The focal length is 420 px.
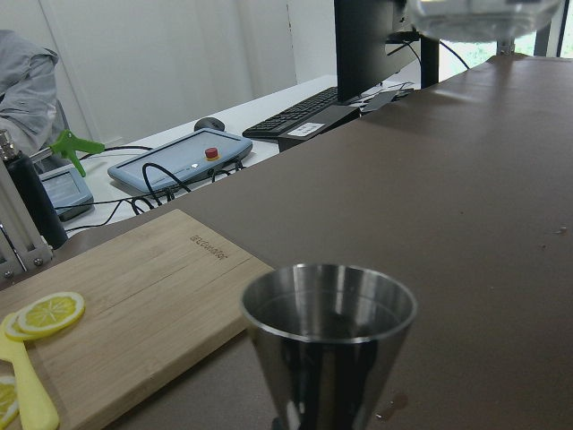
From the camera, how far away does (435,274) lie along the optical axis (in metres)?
0.40

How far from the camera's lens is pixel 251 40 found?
2.37 meters

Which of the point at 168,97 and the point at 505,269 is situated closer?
the point at 505,269

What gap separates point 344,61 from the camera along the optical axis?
80.1cm

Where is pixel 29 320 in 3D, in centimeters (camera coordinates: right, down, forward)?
(-23.7, 9.4, 38.1)

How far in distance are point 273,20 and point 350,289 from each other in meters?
2.33

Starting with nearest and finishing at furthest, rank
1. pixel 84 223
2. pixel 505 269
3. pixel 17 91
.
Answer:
pixel 505 269 → pixel 84 223 → pixel 17 91

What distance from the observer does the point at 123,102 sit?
240.4cm

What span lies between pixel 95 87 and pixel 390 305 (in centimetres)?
252.9

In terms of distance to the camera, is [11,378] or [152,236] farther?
[152,236]

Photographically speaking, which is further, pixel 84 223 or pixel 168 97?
pixel 168 97

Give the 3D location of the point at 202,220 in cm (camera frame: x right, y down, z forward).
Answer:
(-11.2, 0.5, 55.6)

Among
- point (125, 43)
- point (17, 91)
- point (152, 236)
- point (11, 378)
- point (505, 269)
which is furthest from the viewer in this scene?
point (125, 43)

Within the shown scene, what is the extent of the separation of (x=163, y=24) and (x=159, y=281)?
238.3 cm

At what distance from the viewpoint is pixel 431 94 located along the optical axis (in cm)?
90.0

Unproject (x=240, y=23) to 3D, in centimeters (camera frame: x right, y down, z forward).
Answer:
(-26.5, -110.1, 236.7)

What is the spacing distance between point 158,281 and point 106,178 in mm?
681

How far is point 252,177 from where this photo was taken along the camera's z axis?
0.65 m

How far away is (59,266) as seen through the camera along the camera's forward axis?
1.564ft

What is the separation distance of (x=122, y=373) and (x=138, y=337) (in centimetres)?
3.7

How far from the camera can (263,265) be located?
425mm

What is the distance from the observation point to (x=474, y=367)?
30.8cm

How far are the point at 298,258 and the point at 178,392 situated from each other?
0.614 ft
